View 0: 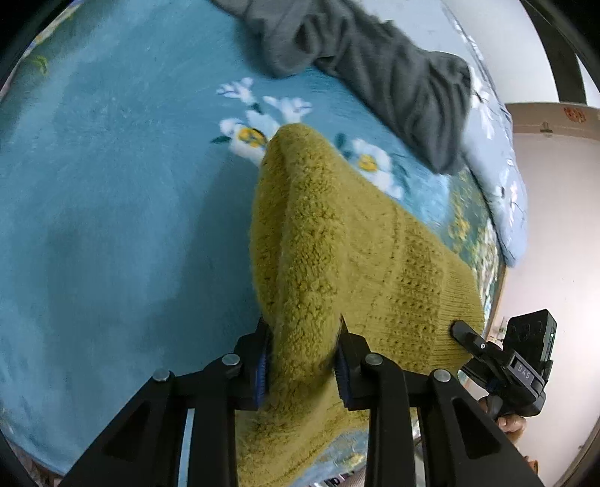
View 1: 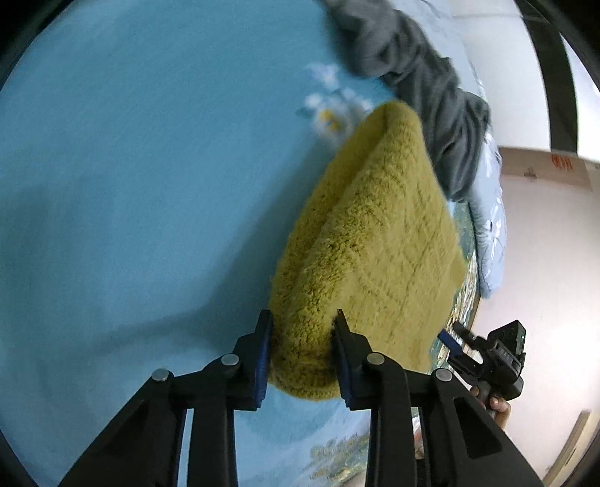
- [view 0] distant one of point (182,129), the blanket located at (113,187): Point (182,129)
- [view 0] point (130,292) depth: 147 mm
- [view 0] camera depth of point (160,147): 145 mm
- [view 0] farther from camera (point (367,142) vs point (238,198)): Point (367,142)
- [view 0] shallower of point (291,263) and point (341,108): Point (291,263)
